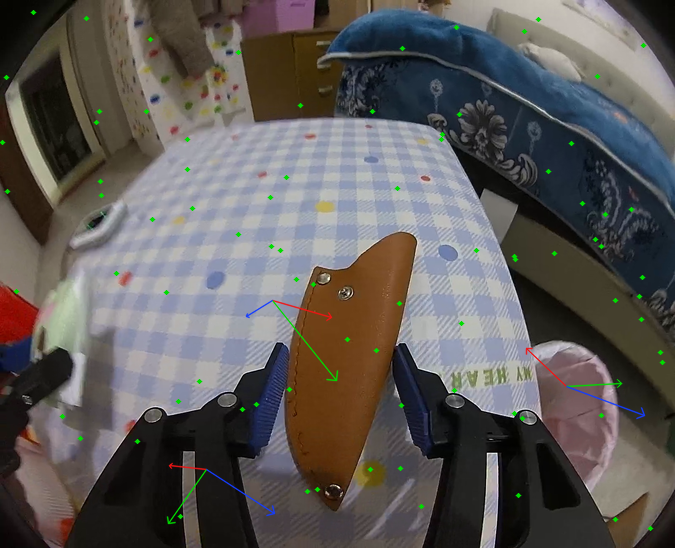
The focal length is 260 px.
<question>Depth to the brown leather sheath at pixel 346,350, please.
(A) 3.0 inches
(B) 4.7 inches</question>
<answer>B</answer>
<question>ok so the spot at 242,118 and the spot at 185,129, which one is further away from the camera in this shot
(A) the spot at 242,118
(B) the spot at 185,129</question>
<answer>A</answer>
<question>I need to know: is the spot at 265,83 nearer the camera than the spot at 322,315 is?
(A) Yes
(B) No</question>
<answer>B</answer>
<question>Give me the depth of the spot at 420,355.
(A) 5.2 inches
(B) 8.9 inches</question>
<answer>A</answer>
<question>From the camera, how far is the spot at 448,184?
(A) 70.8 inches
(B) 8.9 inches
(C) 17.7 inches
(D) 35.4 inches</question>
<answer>B</answer>
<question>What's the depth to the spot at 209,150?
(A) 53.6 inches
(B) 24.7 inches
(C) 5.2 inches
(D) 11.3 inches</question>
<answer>D</answer>
